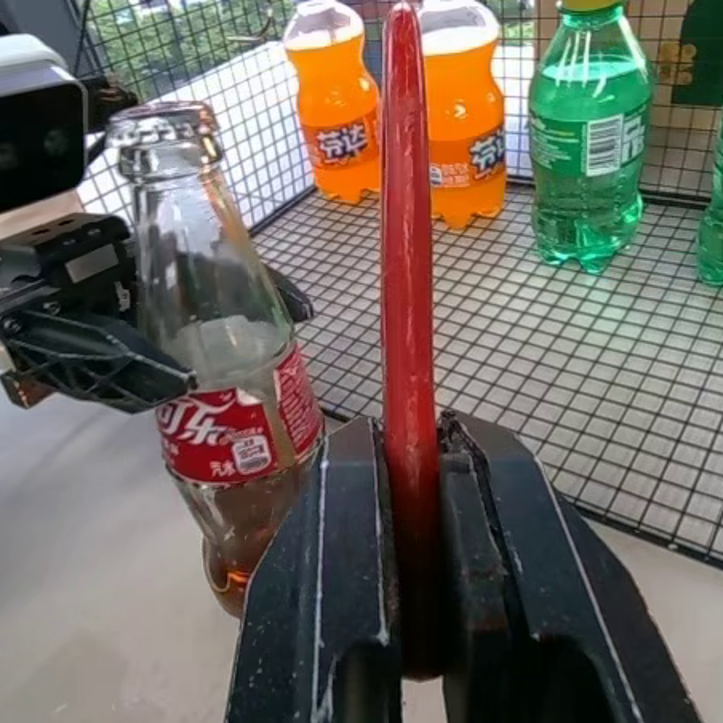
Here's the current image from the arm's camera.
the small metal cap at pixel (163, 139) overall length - 3.0 cm
